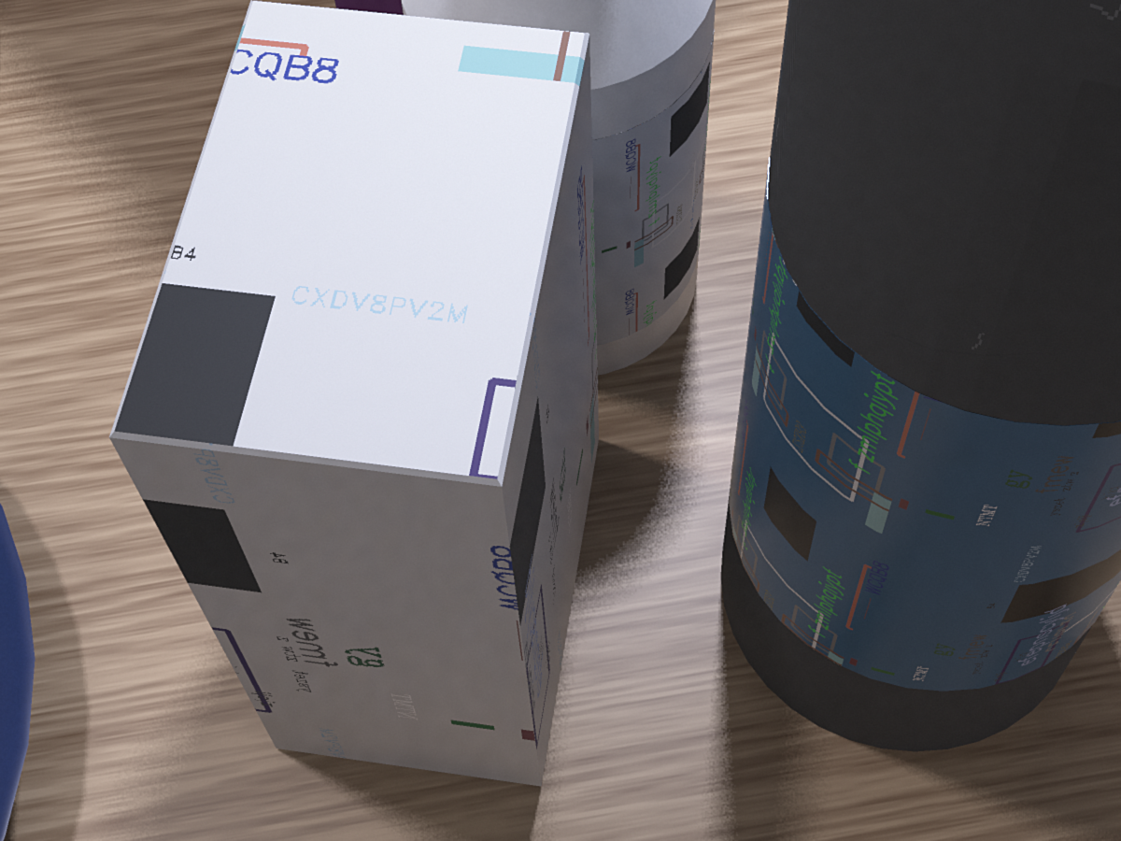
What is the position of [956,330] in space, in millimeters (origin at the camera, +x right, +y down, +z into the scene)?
(58, -13, 250)

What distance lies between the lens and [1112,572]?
332mm

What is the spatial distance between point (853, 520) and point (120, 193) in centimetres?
26.2

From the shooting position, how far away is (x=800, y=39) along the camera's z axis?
242mm

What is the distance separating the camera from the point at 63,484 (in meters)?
0.441

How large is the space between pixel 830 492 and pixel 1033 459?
0.047 metres

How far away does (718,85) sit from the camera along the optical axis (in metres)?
0.499

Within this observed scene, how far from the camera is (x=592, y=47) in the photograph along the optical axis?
0.349 meters

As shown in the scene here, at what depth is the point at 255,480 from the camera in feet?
0.909

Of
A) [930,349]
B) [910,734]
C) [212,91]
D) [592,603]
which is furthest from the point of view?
[212,91]

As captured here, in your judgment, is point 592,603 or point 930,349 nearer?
point 930,349

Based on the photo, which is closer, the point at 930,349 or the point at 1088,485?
the point at 930,349

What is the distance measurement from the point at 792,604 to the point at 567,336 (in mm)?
77

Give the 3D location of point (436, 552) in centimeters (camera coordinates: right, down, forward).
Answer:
(-2.1, 2.2, 29.1)

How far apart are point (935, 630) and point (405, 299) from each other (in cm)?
12.9

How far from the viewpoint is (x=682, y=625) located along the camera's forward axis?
0.416 m

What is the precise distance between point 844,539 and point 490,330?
0.282 ft

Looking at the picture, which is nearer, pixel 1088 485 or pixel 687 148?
pixel 1088 485

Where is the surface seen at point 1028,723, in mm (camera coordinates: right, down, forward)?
(110, 71, 401)

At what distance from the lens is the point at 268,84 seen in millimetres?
305

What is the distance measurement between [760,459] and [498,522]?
7.7cm

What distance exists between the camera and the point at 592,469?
0.434m

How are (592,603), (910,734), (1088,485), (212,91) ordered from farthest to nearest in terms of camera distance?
1. (212,91)
2. (592,603)
3. (910,734)
4. (1088,485)
